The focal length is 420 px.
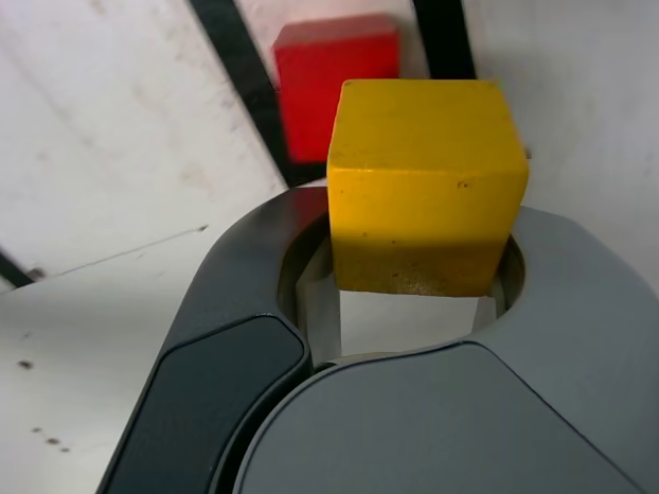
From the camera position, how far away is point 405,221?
8.9 centimetres

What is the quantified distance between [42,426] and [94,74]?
330 mm

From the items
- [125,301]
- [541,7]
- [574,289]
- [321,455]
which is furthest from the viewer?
[125,301]

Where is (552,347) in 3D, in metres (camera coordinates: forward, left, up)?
(0.064, -0.034, -0.015)

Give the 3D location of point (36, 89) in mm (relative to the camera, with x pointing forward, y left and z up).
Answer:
(179, 129, 69)

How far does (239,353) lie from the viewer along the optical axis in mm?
71

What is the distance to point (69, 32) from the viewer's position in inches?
6.49

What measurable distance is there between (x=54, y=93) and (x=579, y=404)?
21.8cm

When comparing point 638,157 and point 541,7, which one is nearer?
point 541,7

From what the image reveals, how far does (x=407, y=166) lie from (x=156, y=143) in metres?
0.153

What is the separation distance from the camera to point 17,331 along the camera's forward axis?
279 millimetres

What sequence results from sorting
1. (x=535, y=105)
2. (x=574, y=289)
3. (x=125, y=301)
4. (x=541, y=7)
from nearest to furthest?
(x=574, y=289)
(x=541, y=7)
(x=535, y=105)
(x=125, y=301)

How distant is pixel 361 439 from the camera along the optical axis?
0.179ft

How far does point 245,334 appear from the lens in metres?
0.074

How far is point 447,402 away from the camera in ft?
0.189

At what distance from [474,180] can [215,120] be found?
141mm

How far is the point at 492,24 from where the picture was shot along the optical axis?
6.38 inches

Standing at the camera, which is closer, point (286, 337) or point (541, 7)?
point (286, 337)

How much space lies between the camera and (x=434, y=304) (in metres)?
0.258

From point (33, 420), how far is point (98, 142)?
0.952ft

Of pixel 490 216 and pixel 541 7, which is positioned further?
pixel 541 7

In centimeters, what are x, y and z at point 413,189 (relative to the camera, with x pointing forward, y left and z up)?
(8.3, -1.7, 1.2)

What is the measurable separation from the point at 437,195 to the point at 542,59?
0.419 ft
